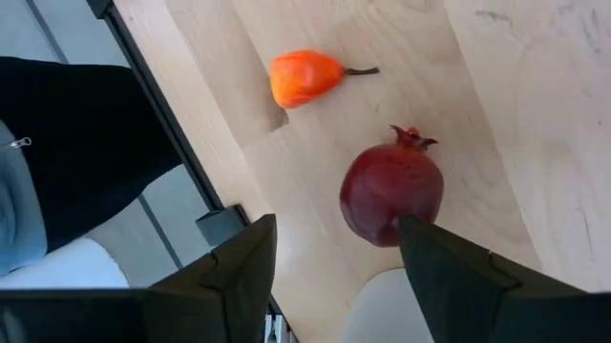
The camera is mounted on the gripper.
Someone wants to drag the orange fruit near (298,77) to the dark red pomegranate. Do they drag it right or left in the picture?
Right
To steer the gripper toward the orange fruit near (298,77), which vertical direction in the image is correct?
Up
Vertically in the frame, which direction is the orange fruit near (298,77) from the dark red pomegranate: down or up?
Up
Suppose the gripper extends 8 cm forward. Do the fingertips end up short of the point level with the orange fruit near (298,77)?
No
